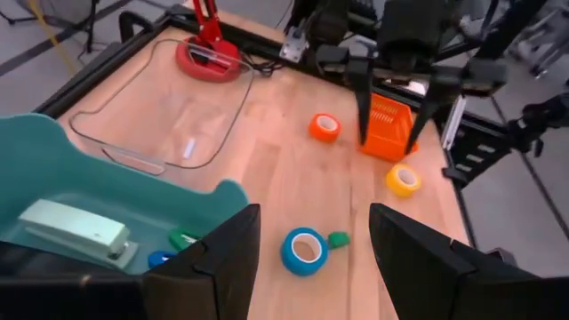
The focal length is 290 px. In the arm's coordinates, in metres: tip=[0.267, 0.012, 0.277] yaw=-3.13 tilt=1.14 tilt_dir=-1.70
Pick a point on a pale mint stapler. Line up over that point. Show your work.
Pale mint stapler: pixel (62, 223)
Where the gripper would land: below the picture
Error right in the picture: about -0.190 m
Error up in the picture: about 0.101 m
Picture right, in the arm's axes = (cos(yaw), sin(yaw)) = (cos(-3.13), sin(-3.13)) = (-1.000, -0.012)
Picture up, in the arm's axes = (-sin(yaw), cos(yaw)) = (0.012, -1.000)
Move = error right * picture right + error up * picture up = -0.190 * (-1.000, -0.012) + 0.101 * (0.012, -1.000) = (0.191, -0.099) m
Target = tip + move = (0.267, 0.012) + (0.191, -0.099) = (0.458, -0.087) m
Distance to move = sqrt(0.191^2 + (-0.099)^2) = 0.215 m
Lined up to begin with (within 0.02 m)? 0.215 >= 0.02, so no
